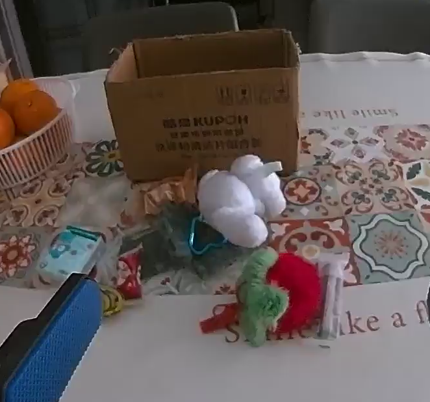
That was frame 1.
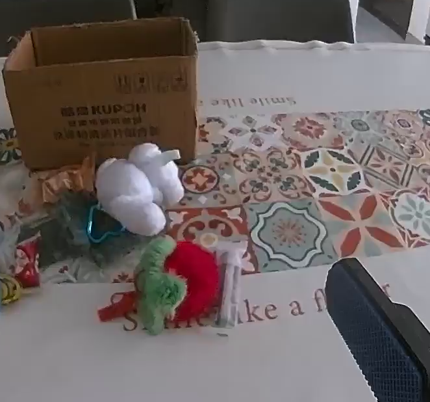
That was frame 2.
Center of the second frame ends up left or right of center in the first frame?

right

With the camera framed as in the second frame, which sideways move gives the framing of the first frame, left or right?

left

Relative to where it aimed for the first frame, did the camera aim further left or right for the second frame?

right

